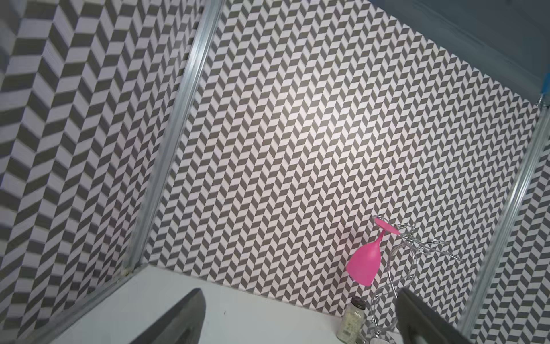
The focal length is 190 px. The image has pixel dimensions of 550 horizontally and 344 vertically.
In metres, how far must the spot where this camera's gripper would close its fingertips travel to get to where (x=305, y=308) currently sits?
0.614

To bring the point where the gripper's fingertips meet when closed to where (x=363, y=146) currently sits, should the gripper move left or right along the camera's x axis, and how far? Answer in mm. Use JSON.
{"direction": "right", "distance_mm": 215}

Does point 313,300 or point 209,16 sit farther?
point 313,300

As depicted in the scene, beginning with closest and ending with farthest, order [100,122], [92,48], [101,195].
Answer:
1. [92,48]
2. [100,122]
3. [101,195]

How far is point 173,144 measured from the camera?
0.534 metres

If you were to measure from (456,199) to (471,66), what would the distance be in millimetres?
429

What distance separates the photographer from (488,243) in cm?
74.1

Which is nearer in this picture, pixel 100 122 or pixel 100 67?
pixel 100 67

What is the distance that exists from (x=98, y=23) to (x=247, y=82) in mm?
318

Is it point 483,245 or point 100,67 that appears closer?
point 100,67

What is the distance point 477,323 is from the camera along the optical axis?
2.464 feet

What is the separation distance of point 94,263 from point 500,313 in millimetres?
1251

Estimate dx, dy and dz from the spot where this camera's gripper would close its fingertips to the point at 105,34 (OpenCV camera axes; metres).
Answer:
(-0.293, -0.272, 0.201)

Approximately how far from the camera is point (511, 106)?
0.690m

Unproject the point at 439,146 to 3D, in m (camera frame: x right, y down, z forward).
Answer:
(0.486, -0.140, 0.663)

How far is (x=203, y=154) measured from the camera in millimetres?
564

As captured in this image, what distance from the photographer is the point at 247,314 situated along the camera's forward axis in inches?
19.62

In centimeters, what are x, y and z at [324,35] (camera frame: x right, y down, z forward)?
(8.2, -42.9, 57.4)

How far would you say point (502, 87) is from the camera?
67.6cm

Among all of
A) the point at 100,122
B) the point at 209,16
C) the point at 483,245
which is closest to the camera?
the point at 100,122

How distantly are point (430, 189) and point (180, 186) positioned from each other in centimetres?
81.4

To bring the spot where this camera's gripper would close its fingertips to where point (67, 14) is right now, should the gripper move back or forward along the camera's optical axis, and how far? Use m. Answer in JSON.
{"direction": "forward", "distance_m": 0.151}

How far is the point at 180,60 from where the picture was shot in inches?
19.42

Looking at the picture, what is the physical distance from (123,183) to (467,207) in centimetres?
105.4

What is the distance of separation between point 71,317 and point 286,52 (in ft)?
2.506

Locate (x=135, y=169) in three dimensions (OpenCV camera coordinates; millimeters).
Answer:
(-389, -43, 458)

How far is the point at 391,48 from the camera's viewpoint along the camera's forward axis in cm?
60.6
